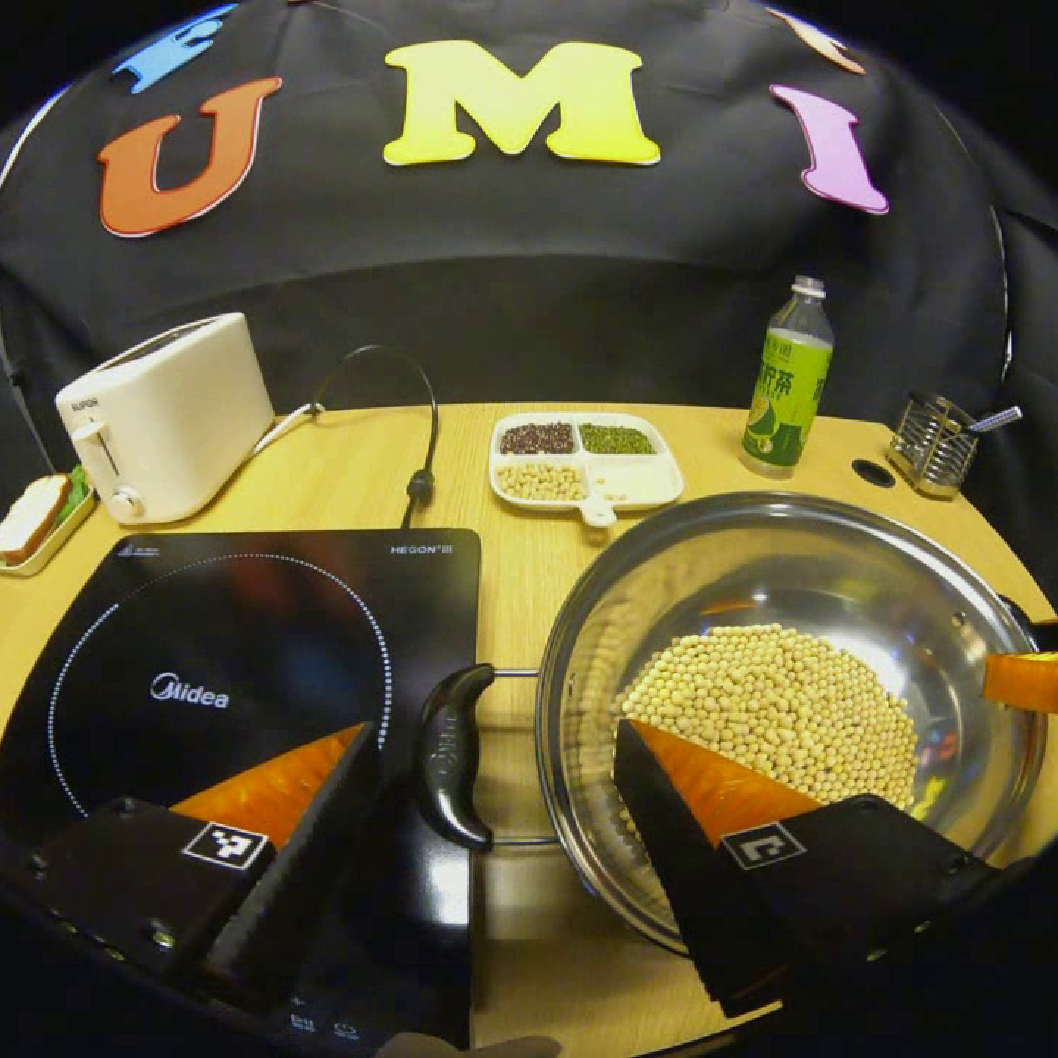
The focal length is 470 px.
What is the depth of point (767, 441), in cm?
36.6
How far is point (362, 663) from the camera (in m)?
0.185
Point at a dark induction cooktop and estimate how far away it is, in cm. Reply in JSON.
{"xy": [241, 641], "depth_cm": 19.1}
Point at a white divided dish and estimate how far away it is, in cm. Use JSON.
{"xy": [634, 482], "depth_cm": 35.5}
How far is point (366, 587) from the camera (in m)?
0.223
